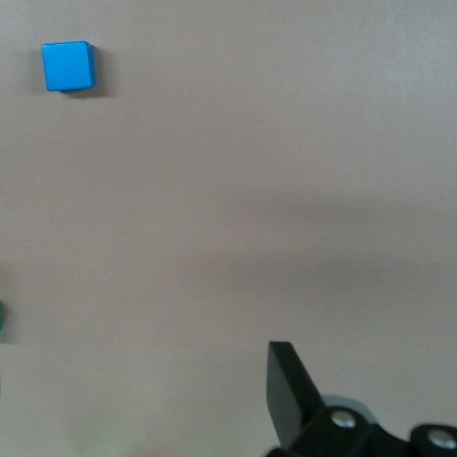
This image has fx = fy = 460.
If the gripper moves 50 centimetres in the direction it points, is it still short of the blue block located at (68,59), or not? Write 1 for yes and 0 for no.
=> 0
how much sideways and how much vertical for the gripper to target the blue block located at (68,59)
Use cm. Positive means left and down.
=> (+9.2, -15.5)
